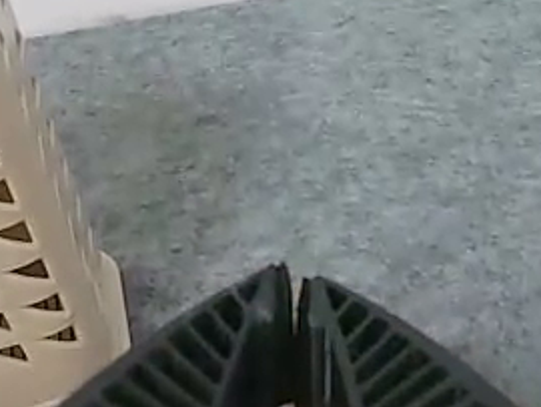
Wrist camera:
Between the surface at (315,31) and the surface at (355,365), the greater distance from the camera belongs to the surface at (315,31).
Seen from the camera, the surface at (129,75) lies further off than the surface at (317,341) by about 33.6 centimeters.
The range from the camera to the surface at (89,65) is 47.3 centimeters.
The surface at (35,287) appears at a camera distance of 29.0 centimeters.
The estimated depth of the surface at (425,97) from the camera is 40.5 centimeters.
